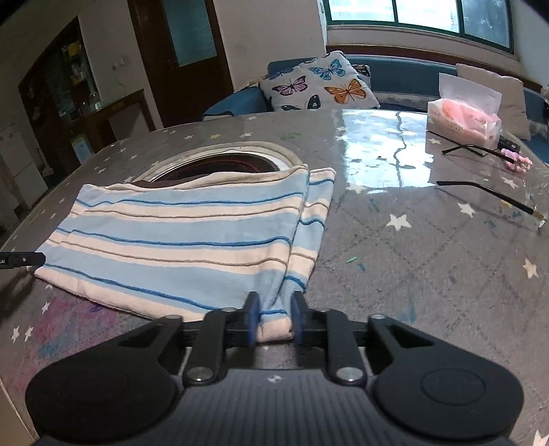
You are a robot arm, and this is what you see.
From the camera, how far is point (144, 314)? 18.0 centimeters
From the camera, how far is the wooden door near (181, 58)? 198.9 centimeters
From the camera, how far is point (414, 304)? 15.3 centimeters
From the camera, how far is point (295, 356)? 14.5 centimeters
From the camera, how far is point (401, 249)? 19.1 centimeters
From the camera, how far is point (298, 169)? 27.7 centimeters
